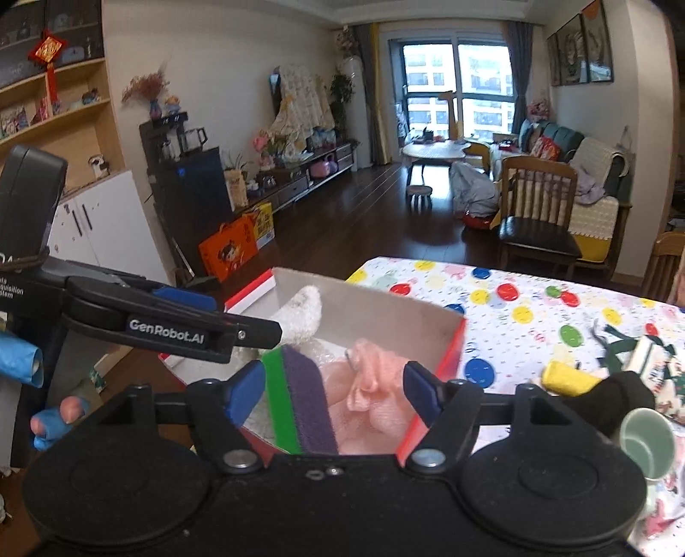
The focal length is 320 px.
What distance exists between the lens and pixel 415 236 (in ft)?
7.809

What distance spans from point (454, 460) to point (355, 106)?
4.732 metres

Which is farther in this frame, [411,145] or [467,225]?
[411,145]

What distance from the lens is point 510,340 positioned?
411 mm

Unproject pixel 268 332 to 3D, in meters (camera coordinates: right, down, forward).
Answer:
(-0.038, 0.022, 0.175)

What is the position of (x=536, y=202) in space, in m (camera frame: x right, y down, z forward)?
(1.099, -0.494, 1.451)

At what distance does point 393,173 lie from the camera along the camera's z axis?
3.989 metres

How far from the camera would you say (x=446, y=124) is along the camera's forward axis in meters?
4.086

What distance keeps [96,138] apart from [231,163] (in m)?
1.322

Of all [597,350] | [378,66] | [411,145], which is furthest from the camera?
[378,66]

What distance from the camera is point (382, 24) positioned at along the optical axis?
3.367 m

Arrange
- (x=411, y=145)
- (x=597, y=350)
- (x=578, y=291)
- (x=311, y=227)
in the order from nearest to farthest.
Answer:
(x=597, y=350) → (x=578, y=291) → (x=311, y=227) → (x=411, y=145)

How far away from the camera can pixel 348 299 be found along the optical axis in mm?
399

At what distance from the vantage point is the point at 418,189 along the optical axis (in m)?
2.849

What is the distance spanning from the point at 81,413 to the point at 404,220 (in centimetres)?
271.4

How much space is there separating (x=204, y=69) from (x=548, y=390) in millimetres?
2923

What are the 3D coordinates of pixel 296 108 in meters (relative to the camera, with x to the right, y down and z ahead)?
(-0.430, -2.018, 3.070)

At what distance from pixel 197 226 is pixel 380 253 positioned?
4.181 ft

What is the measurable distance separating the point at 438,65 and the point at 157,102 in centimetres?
391.6

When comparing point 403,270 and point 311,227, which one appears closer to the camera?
point 403,270

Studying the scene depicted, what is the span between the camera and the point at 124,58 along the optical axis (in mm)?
1343

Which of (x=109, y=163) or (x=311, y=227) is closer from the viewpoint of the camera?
(x=109, y=163)

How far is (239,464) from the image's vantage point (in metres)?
0.058
